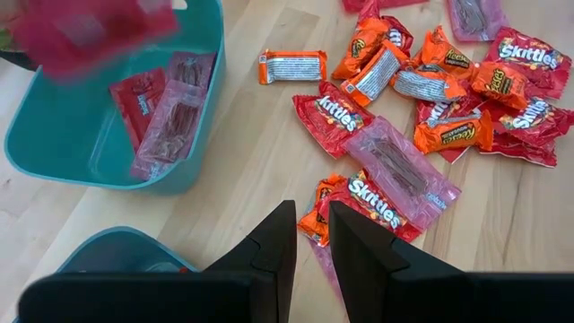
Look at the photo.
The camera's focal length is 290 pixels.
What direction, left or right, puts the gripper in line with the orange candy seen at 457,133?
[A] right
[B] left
[A] right
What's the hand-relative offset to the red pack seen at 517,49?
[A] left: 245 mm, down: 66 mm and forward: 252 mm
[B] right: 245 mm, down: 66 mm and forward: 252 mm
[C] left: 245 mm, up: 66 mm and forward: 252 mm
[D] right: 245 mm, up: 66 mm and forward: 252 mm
[D] right: 245 mm, up: 66 mm and forward: 252 mm
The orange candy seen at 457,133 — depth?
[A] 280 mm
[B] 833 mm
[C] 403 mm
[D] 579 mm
[A] 280 mm
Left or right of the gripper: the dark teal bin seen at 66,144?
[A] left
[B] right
[A] left
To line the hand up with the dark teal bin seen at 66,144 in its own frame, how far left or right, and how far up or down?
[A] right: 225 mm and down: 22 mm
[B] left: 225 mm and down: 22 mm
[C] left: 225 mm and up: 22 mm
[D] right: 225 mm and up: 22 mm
[B] left: 225 mm and down: 22 mm
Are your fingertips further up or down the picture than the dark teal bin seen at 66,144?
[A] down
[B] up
[A] down
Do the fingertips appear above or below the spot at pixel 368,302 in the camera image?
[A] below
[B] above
[B] above
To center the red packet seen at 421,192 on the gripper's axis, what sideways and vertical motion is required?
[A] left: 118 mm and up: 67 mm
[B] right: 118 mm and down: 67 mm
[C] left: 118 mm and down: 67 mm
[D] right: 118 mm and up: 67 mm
[B] right: 118 mm and down: 67 mm
